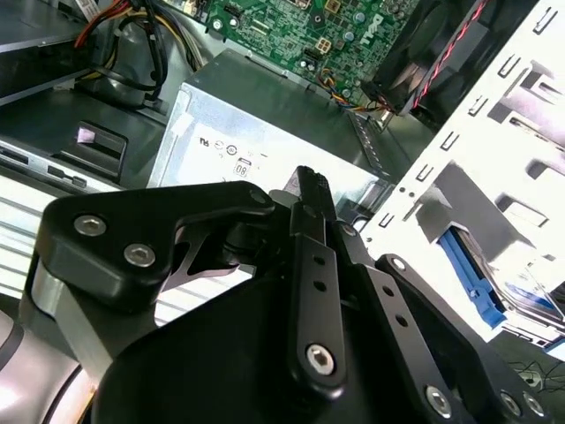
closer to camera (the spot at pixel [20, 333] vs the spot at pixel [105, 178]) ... the spot at pixel [105, 178]
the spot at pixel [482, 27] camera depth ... 17 centimetres
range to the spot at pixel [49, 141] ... 24 centimetres
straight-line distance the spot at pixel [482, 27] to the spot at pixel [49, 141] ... 27 centimetres
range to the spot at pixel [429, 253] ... 45 centimetres
